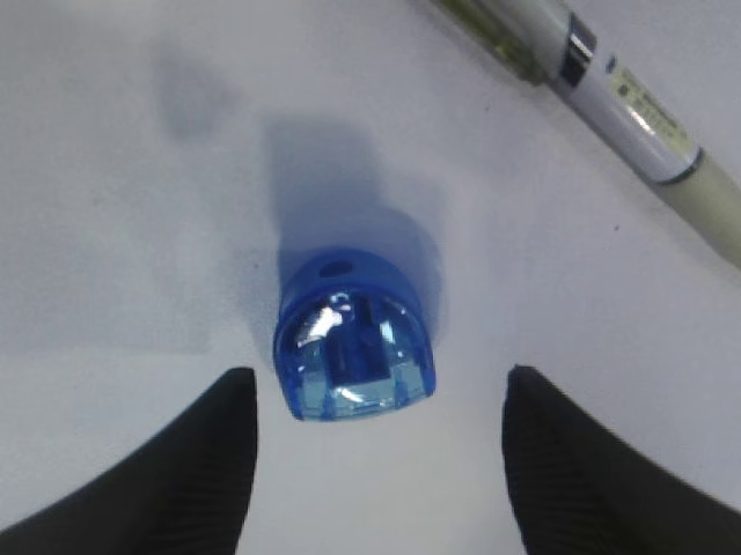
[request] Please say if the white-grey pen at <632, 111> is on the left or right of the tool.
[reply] right
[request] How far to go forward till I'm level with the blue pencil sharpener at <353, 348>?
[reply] 1.0 cm
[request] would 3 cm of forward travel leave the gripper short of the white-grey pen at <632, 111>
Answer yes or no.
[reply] no
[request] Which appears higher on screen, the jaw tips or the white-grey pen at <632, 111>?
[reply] the white-grey pen at <632, 111>
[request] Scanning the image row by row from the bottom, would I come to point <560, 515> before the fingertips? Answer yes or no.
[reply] yes
